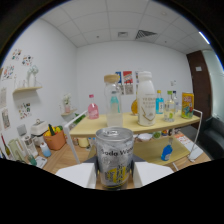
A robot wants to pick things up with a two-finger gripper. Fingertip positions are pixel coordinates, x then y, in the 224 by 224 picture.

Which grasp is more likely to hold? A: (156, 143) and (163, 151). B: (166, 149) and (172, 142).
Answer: B

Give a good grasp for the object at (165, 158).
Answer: [[164, 144], [174, 146]]

